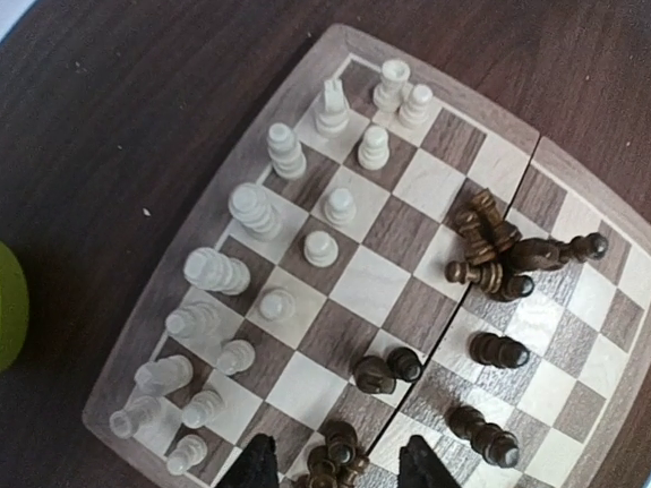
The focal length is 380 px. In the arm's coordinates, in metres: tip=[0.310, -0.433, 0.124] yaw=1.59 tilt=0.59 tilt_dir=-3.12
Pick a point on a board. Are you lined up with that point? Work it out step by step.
Board: pixel (591, 320)
Spot straight below the gripper: (337, 392)
Error right in the image ≈ 0.146 m
Error up in the image ≈ 0.031 m
Image right, in the arm's axes = (cos(yaw), sin(yaw)) = (cos(1.59), sin(1.59)) = (-0.019, 1.000)
Image up, in the arm's axes = (-sin(yaw), cos(yaw)) = (-1.000, -0.019)
Move = error right × image right + error up × image up = 0.146 × (-0.019, 1.000) + 0.031 × (-1.000, -0.019) = (-0.034, 0.145) m
Target = tip + move = (0.310, -0.433) + (-0.034, 0.145) = (0.276, -0.288) m
Length of the move = √((-0.034)² + 0.145²) = 0.149 m
Lined up (within 0.02 m)? 0.149 ≥ 0.02, so no
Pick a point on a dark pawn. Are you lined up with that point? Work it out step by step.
Dark pawn: pixel (503, 352)
Spot straight below the gripper: (337, 392)
Error right in the image ≈ 0.070 m
Error up in the image ≈ 0.021 m
Image right, in the arm's axes = (cos(yaw), sin(yaw)) = (cos(1.59), sin(1.59)) = (-0.019, 1.000)
Image up, in the arm's axes = (-sin(yaw), cos(yaw)) = (-1.000, -0.019)
Move = error right × image right + error up × image up = 0.070 × (-0.019, 1.000) + 0.021 × (-1.000, -0.019) = (-0.022, 0.070) m
Target = tip + move = (0.310, -0.433) + (-0.022, 0.070) = (0.288, -0.363) m
Length of the move = √((-0.022)² + 0.070²) = 0.073 m
Lined up (within 0.02 m)? 0.073 ≥ 0.02, so no
